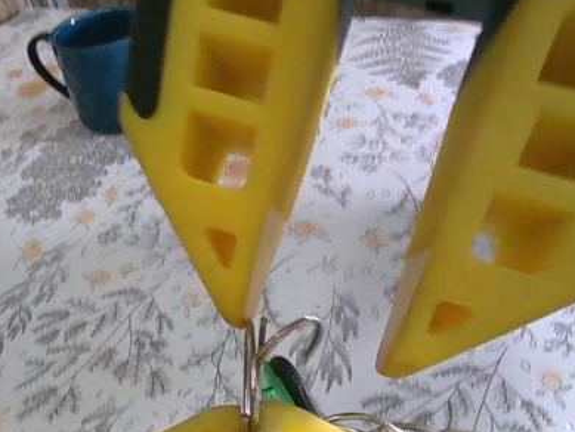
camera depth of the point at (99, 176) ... 46 centimetres
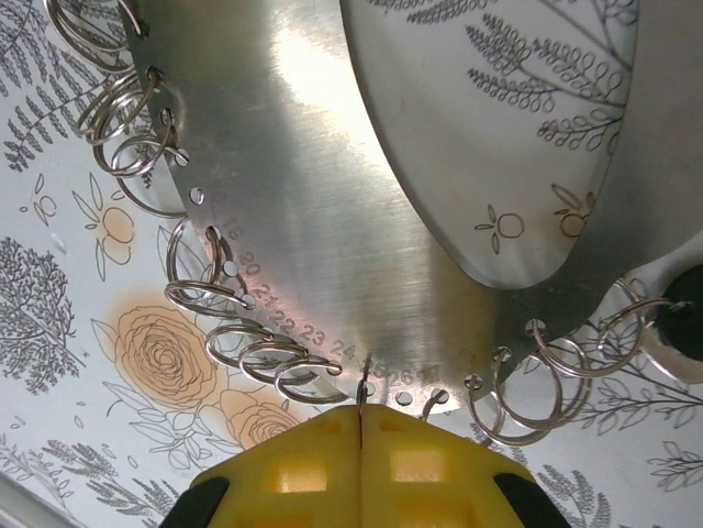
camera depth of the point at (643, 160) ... 8 centimetres
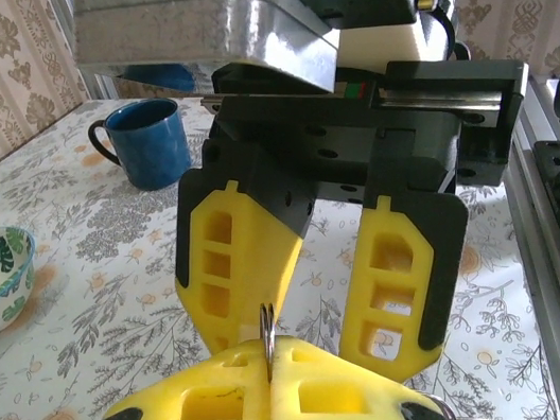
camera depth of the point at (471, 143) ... 13 centimetres
